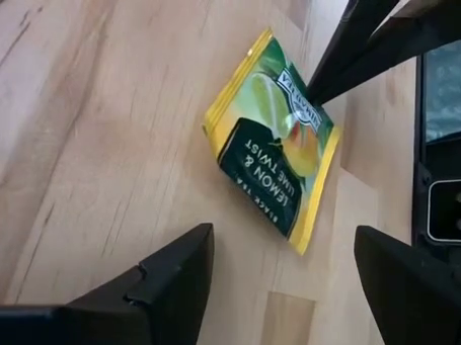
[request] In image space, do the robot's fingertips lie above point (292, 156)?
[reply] No.
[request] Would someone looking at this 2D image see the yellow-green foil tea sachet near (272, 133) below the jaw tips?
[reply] No.
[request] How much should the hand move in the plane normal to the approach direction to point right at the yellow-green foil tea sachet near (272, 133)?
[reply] Left by 6 mm, up by 32 mm.
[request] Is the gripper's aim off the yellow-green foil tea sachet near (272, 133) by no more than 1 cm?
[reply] no
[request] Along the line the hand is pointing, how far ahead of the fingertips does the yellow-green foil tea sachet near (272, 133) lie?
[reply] Roughly 25 mm.
